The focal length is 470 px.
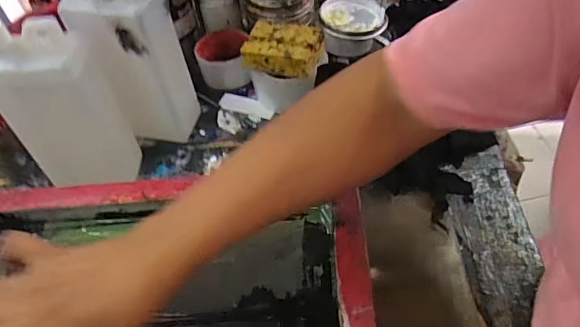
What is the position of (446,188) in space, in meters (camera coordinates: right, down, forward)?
(0.185, 0.029, 0.553)

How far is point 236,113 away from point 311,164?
307 mm

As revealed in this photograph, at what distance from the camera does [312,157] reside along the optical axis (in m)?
0.356

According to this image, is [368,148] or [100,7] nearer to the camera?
[368,148]

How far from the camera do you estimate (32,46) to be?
444 mm

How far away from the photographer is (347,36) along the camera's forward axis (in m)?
0.671

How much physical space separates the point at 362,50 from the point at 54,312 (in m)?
0.544

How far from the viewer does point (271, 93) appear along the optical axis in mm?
623

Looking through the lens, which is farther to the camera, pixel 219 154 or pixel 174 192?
pixel 219 154

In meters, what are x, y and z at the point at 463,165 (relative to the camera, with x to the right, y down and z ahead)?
(0.213, 0.002, 0.573)

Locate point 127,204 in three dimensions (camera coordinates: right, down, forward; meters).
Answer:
(-0.177, 0.045, 0.526)

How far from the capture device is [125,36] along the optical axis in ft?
1.626

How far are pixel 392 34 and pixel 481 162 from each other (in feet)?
0.884

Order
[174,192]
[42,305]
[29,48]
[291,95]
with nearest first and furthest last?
[42,305], [29,48], [174,192], [291,95]

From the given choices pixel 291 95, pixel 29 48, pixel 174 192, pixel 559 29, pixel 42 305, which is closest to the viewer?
pixel 559 29

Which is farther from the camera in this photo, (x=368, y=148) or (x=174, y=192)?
(x=174, y=192)

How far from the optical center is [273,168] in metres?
0.356

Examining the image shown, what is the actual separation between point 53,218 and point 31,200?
3.1 cm

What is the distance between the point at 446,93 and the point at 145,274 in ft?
0.806

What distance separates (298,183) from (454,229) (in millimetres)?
245

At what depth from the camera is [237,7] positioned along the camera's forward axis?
709mm

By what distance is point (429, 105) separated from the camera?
0.331 metres

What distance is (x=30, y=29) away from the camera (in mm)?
442
